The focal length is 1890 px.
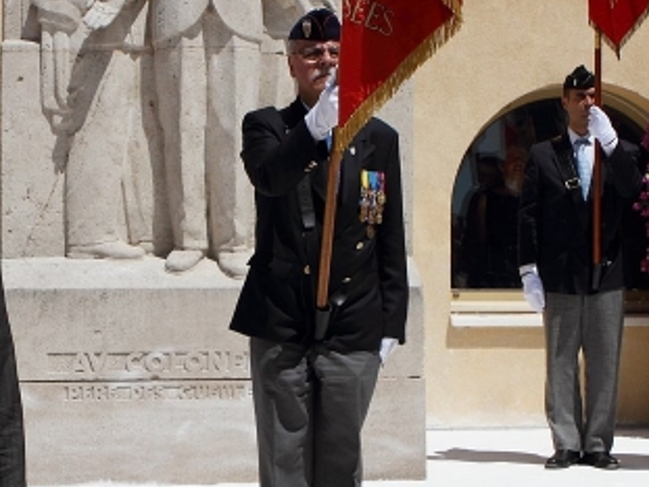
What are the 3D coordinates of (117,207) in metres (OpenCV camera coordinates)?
(-0.99, -0.17, 9.01)

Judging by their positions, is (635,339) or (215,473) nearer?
(215,473)

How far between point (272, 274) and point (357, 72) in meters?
0.78

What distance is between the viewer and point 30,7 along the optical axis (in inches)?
351

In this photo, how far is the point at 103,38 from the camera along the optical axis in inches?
352

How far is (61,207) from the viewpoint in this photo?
9.01 meters

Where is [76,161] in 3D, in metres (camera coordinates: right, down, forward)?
(-1.18, -0.39, 8.97)

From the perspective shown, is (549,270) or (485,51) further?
(485,51)

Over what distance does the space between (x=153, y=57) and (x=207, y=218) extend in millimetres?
815

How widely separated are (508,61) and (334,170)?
6.40m

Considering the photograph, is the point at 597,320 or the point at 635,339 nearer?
the point at 597,320

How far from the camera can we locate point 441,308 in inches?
486

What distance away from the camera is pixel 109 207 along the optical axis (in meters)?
8.99

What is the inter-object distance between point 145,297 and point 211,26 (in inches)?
52.3

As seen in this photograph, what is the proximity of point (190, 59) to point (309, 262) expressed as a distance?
2.63 metres

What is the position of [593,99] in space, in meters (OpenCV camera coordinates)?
(1.43, -0.76, 10.03)

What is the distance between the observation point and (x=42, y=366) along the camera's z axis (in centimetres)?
872

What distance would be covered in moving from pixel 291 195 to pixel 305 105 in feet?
1.04

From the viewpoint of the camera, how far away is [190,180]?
895 cm

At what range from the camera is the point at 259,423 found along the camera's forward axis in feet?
21.7

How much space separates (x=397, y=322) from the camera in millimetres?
6722
